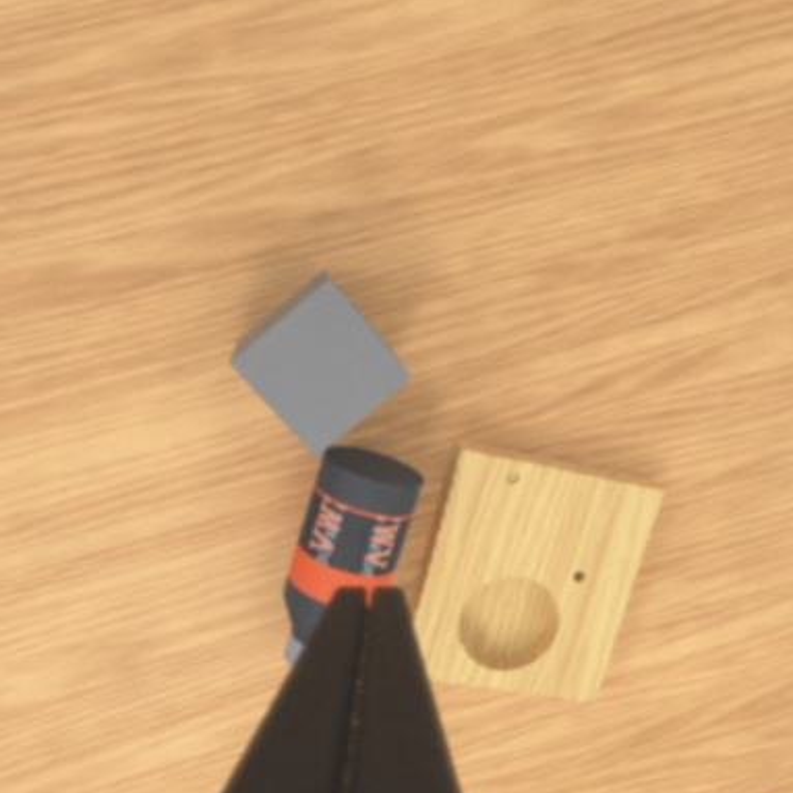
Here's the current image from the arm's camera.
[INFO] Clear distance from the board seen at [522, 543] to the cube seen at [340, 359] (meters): 0.052 m
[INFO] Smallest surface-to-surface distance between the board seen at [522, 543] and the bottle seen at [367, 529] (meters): 0.017 m
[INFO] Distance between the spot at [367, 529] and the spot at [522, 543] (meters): 0.090 m
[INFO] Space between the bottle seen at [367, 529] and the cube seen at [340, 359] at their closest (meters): 0.008 m
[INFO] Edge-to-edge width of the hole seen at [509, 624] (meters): 0.054 m
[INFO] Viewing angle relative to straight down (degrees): 15 degrees
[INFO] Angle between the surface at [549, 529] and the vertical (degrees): 90 degrees
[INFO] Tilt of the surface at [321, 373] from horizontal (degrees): 0 degrees
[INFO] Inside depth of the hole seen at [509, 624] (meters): 0.015 m
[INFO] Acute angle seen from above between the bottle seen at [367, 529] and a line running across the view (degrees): 73 degrees
